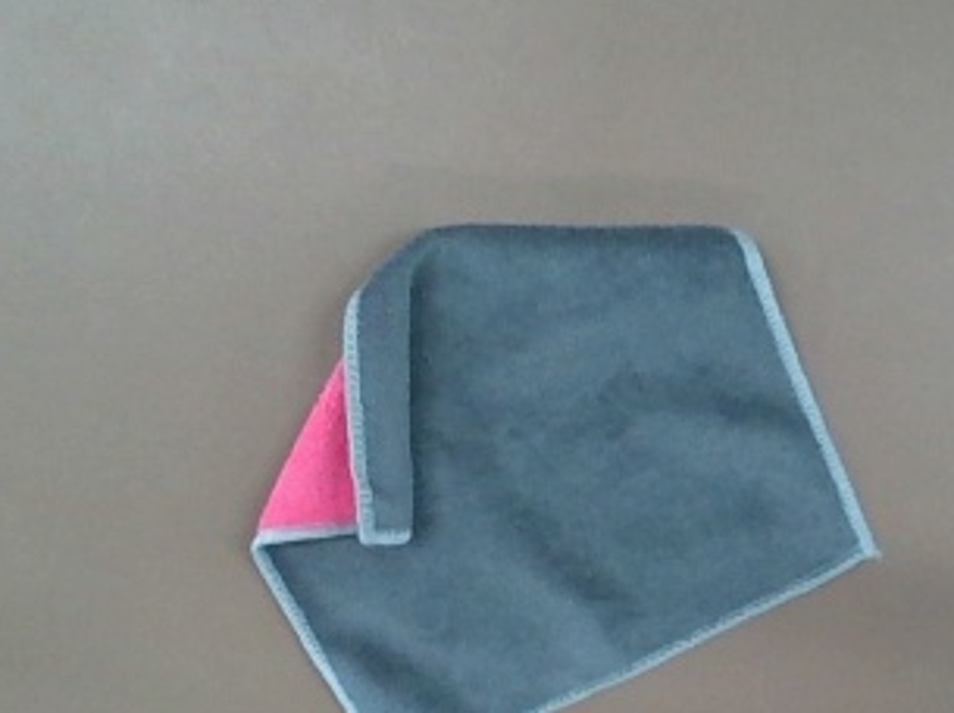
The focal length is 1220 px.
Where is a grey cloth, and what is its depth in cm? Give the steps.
Location: (598, 473)
Endpoints: (269, 577), (786, 332)
Size in pixels = √((786 - 269)² + (577 - 332)²) = 572 px
Actual size ≈ 24.0 cm
Distance from the camera = focal length · actual size / size in pixels = 1220 · 24.0 / 572 = 51.2 cm
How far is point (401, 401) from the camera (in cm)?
49.4
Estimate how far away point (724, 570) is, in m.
0.522
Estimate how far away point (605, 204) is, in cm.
48.8
